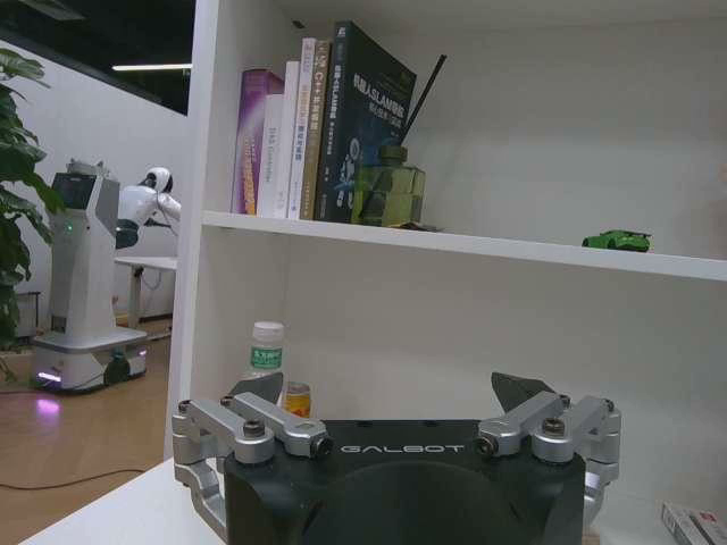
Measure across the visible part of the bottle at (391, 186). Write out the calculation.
Real span ≈ 9.6 cm
Endpoints: (354, 183), (422, 189)
Span in the image = √((422 - 354)² + (189 - 183)²) = 68 px
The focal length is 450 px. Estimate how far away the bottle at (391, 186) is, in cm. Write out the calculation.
Depth = focal length × real span / span in the image = 450 × 9.6 / 68 = 63.5 cm
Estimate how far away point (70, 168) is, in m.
2.59
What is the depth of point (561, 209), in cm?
65.7
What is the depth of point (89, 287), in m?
2.58
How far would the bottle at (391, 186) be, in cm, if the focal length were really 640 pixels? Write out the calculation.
Depth = focal length × real span / span in the image = 640 × 9.6 / 68 = 90.4 cm
